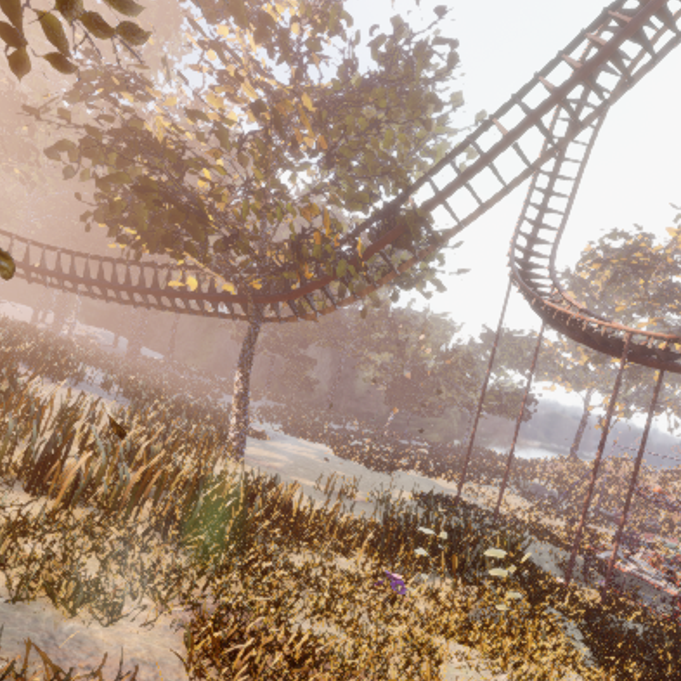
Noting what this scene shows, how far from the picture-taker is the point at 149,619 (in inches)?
241

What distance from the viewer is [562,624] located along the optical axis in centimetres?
1292

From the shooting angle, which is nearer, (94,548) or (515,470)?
(94,548)

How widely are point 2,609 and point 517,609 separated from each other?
11500 mm

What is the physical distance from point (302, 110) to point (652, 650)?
19.5 metres

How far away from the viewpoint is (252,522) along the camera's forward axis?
1265cm

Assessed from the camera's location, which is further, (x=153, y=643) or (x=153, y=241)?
(x=153, y=241)

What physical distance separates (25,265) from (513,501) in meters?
32.2

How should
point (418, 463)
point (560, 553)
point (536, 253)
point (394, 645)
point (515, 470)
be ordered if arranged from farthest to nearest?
point (515, 470) > point (418, 463) > point (536, 253) > point (560, 553) > point (394, 645)

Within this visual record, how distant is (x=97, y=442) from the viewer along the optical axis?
37.9 feet

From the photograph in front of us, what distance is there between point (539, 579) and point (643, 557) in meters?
15.1

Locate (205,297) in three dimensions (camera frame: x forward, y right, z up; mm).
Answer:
(25036, -6034, 1758)

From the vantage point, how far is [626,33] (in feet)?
57.7

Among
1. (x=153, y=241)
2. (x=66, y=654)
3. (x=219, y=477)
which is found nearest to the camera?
(x=66, y=654)

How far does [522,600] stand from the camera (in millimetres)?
12748

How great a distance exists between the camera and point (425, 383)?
215ft

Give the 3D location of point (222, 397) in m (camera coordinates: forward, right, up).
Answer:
(64.77, -13.92, -7.09)

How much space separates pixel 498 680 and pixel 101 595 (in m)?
6.70

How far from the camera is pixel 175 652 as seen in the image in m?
5.32

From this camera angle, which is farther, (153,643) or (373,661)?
(373,661)

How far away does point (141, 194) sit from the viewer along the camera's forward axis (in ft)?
58.3

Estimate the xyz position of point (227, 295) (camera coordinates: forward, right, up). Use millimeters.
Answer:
(24334, -4884, 1780)

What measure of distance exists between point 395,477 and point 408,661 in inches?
991
